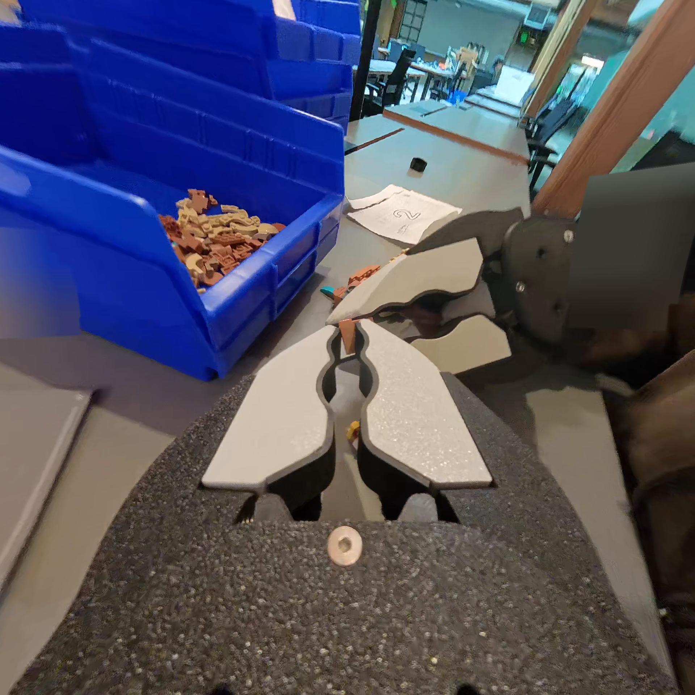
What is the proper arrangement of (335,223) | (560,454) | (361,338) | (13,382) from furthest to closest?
(335,223), (560,454), (13,382), (361,338)

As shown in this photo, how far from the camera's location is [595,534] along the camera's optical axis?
18.9 centimetres

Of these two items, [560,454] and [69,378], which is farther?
[560,454]

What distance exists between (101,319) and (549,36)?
703.6 centimetres

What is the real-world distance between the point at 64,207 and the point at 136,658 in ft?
0.491

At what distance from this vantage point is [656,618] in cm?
16.3

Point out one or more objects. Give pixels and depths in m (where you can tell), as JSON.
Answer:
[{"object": "small brown model", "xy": [357, 280]}, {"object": "paper sheet", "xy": [402, 218], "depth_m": 0.449}, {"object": "grey table", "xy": [113, 451], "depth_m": 0.165}, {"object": "open blue bin", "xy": [263, 286], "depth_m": 0.186}]

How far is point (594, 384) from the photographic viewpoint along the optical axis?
288mm

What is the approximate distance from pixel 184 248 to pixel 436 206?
0.389m

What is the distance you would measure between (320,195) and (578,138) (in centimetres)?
159.7

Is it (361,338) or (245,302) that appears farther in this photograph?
(245,302)

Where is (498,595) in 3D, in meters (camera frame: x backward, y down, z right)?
(-0.044, 0.037, 0.023)

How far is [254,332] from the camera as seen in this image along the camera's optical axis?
0.199 metres

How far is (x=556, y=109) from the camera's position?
355.8 centimetres

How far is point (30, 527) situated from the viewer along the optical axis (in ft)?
0.434

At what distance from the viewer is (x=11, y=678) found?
0.108 metres

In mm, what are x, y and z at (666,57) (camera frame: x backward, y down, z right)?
(-992, -986, 1086)

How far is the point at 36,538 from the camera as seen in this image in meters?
0.135
